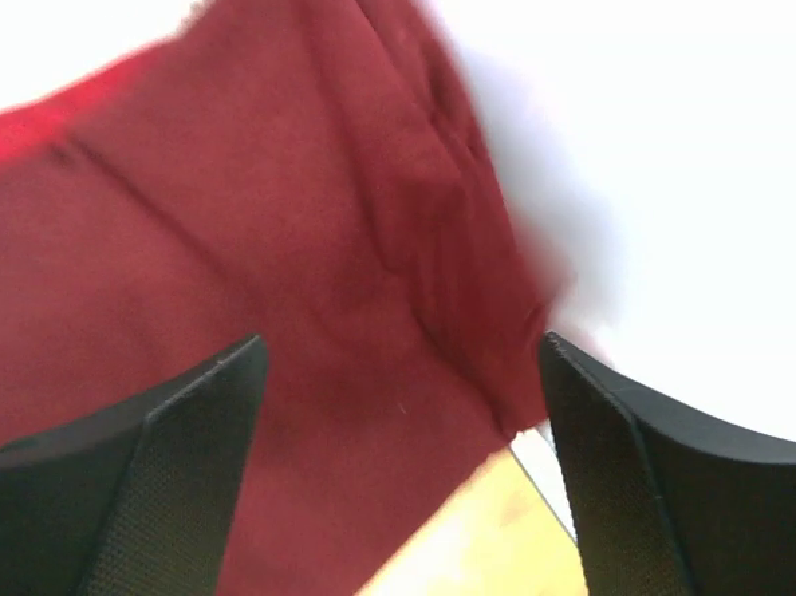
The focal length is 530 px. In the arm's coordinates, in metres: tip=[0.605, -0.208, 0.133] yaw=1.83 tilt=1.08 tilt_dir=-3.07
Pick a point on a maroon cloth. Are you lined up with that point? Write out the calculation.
Maroon cloth: pixel (256, 261)
Going straight down, the gripper lands at: (335, 357)
Gap right in the image ≈ -0.037 m
Gap up in the image ≈ 0.042 m
Image right, in the arm's axes = (cos(yaw), sin(yaw)) = (cos(1.83), sin(1.83)) = (-0.256, 0.967)
Image up, in the arm's axes = (-sin(yaw), cos(yaw)) = (-0.967, -0.256)
Move = gap right * image right + gap up * image up = -0.037 * (-0.256, 0.967) + 0.042 * (-0.967, -0.256) = (-0.031, -0.047) m
New position = tip + move = (0.605, -0.208) + (-0.031, -0.047) = (0.574, -0.255) m
Distance to move = sqrt((-0.031)^2 + (-0.047)^2) = 0.056 m
Lined up (within 0.02 m)? 0.056 >= 0.02, so no
